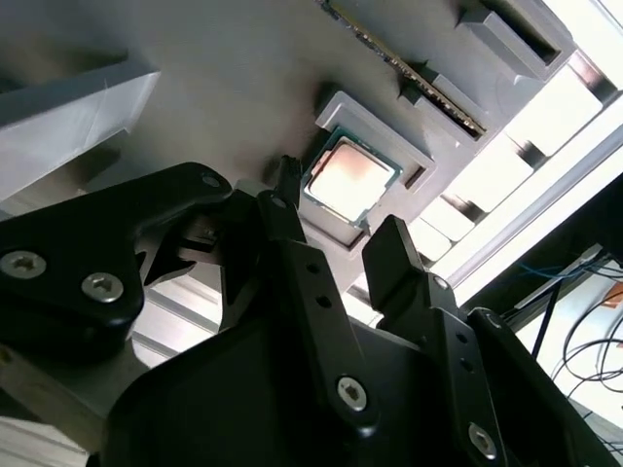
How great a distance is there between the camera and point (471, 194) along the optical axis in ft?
0.668

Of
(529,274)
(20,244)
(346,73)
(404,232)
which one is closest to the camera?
(20,244)

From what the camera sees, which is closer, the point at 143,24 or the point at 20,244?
the point at 20,244

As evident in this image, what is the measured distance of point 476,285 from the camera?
23.3cm

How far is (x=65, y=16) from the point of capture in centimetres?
16.0

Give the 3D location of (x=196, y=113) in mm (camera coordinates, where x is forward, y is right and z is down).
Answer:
(178, -53, -54)

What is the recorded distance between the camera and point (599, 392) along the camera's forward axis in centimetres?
133.9

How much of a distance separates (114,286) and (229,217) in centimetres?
4.7

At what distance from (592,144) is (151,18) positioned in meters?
0.213

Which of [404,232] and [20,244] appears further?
[404,232]

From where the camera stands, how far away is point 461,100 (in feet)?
0.500

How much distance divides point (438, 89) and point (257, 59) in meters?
0.077

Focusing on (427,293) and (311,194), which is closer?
(427,293)

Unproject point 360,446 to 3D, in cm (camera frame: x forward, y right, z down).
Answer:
(6.3, 0.8, 3.6)

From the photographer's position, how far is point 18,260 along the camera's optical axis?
0.065 m

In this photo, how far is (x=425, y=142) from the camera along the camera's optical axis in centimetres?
18.2

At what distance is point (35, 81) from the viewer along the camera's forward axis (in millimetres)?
173

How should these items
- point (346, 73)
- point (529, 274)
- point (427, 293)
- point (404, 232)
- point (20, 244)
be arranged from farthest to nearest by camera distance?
point (529, 274)
point (346, 73)
point (404, 232)
point (427, 293)
point (20, 244)

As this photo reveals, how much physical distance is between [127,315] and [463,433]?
63mm

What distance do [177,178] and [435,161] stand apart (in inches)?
5.05

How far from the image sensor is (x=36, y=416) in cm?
6.9

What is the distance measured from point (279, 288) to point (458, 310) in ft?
0.196

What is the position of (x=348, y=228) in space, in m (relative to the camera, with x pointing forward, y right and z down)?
(0.197, 0.019, -0.001)
